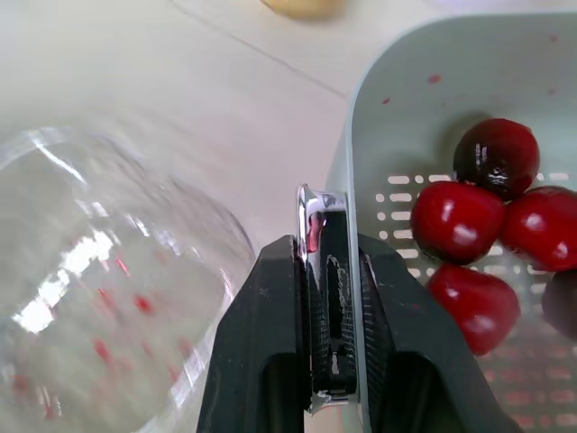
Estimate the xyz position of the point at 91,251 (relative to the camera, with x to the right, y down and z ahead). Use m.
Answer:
(-0.132, 0.023, 0.232)

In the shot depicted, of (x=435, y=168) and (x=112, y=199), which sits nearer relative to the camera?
(x=435, y=168)

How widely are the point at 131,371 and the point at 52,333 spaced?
54mm

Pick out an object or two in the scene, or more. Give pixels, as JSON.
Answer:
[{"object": "colander", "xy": [406, 100]}]

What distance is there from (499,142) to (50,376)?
0.845 ft

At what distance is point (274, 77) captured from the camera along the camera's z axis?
1.009 ft

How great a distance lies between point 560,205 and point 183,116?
0.829 ft

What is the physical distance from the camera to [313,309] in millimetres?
72

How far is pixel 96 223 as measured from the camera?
0.24 m

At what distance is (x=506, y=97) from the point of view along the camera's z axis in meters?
0.12

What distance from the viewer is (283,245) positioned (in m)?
0.08

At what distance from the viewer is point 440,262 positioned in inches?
5.07

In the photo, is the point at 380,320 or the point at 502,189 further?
the point at 502,189

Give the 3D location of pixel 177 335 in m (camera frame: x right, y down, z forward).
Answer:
(-0.071, 0.074, 0.219)

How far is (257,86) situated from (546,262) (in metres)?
0.25

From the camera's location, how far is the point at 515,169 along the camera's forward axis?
0.12 meters

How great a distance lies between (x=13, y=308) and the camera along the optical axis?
0.22m

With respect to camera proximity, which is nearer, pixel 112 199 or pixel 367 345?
pixel 367 345
